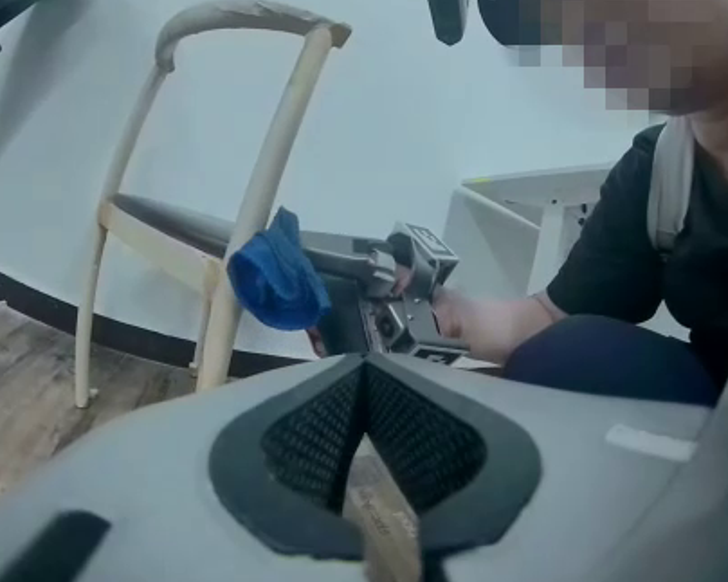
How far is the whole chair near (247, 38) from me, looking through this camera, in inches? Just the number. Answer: 20.1
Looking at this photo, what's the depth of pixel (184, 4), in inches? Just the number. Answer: 15.9
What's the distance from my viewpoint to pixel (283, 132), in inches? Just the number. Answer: 8.6
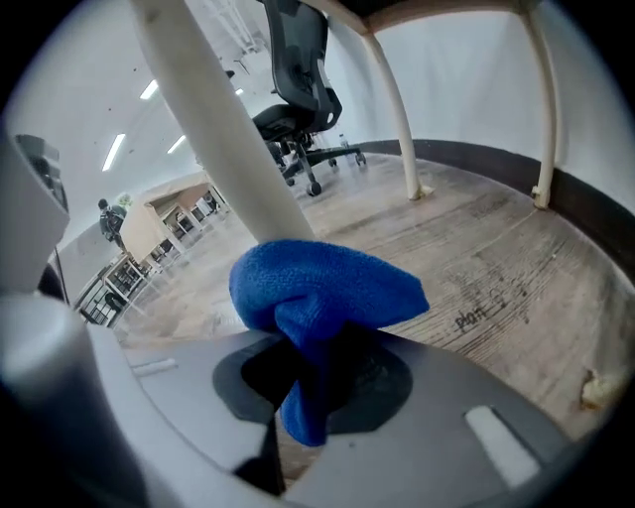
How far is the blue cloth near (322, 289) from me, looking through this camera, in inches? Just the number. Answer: 3.2
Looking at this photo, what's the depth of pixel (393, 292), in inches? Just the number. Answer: 3.3
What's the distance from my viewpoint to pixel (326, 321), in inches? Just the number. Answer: 3.1
